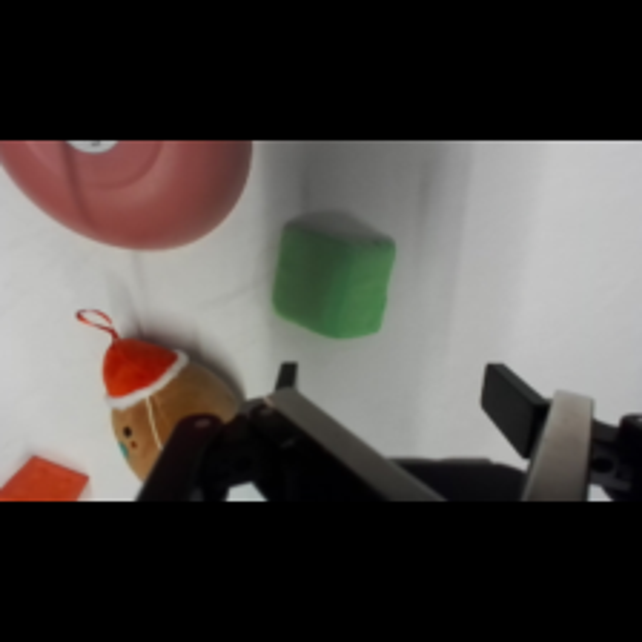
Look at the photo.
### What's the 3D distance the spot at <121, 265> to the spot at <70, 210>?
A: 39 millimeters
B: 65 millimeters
B: 65 millimeters

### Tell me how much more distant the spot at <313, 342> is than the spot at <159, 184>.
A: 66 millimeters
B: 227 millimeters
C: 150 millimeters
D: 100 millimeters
D: 100 millimeters

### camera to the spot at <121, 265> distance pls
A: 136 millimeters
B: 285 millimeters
B: 285 millimeters

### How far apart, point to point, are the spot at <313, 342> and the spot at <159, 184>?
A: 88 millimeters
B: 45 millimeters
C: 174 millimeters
C: 174 millimeters

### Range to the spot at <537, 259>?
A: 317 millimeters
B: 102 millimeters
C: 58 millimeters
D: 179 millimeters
A: 317 millimeters

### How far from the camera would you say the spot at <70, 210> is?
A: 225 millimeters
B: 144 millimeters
A: 225 millimeters

